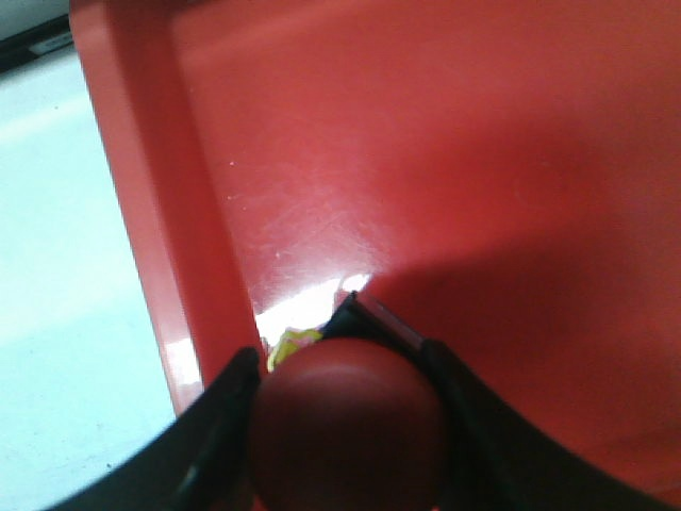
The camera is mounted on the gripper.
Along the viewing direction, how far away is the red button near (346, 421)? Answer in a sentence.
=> Judging by eye, the red button near (346, 421) is 0.090 m from the camera.
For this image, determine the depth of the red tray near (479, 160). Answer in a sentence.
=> The depth of the red tray near (479, 160) is 0.191 m.
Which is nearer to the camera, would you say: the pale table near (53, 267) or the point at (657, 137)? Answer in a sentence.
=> Of the two, the pale table near (53, 267) and the point at (657, 137), the one nearest the camera is the point at (657, 137).
